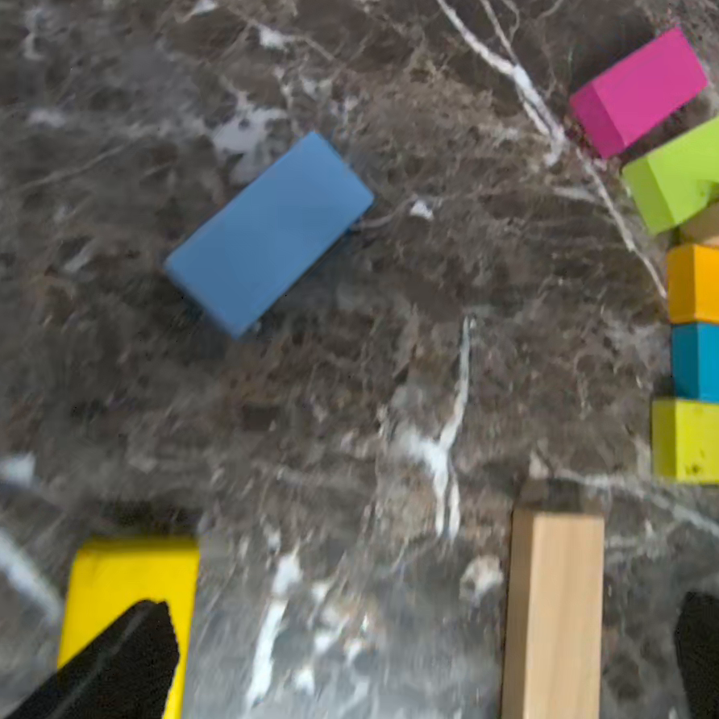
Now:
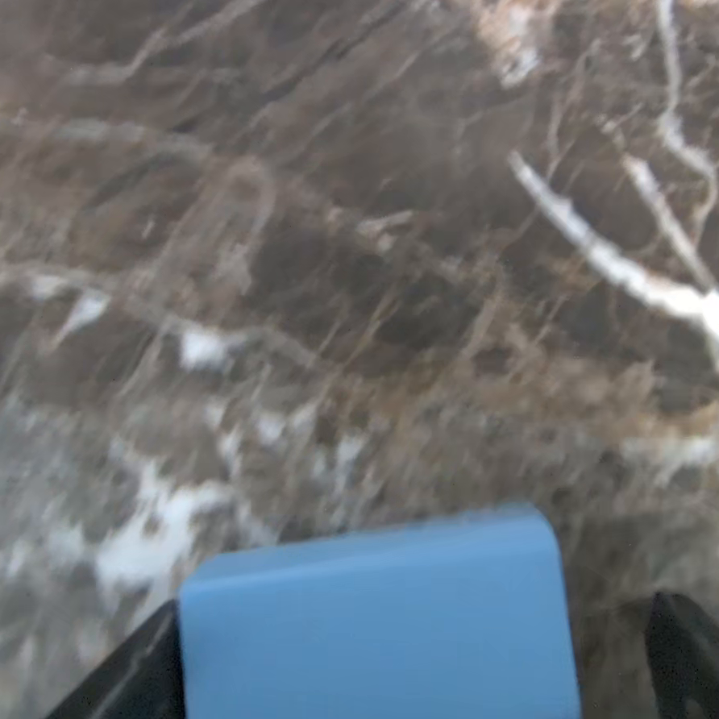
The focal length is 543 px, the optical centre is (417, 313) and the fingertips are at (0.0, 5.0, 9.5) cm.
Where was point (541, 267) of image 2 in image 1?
[442, 37]
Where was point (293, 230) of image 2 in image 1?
out of view
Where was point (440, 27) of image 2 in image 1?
out of view
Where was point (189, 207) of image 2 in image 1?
out of view
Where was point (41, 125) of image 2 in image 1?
out of view
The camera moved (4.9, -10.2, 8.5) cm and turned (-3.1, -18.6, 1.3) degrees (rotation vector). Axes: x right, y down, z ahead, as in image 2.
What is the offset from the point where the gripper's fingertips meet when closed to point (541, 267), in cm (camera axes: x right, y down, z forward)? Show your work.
Same point in image 1: (442, 37)
Lens distortion: small, but non-square pixels can throw off triangulation
Depth by eye: about 10.3 cm
Right of the camera = (x - centre x) * depth / focal length = (541 - 417) * 10.3 / 543 = 2.4 cm
Down from the camera = (y - centre y) * depth / focal length = (267 - 313) * 10.3 / 543 = -0.9 cm
Offset = (right, down, depth) - fingertips = (2.4, -0.9, 10.3) - (0.0, 5.0, 9.5) = (2.4, -5.9, 0.8) cm
Between the fingers? no
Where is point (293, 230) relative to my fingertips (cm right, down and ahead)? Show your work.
Same point in image 1: out of view, so can't triangulate
Depth by eye: about 10.2 cm
Right of the camera = (x - centre x) * depth / focal length = (293 - 417) * 10.2 / 543 = -2.3 cm
Down from the camera = (y - centre y) * depth / focal length = (230 - 313) * 10.2 / 543 = -1.6 cm
Offset = (right, down, depth) - fingertips = (-2.3, -1.6, 10.2) - (0.0, 5.0, 9.5) = (-2.3, -6.6, 0.7) cm
Between the fingers? no
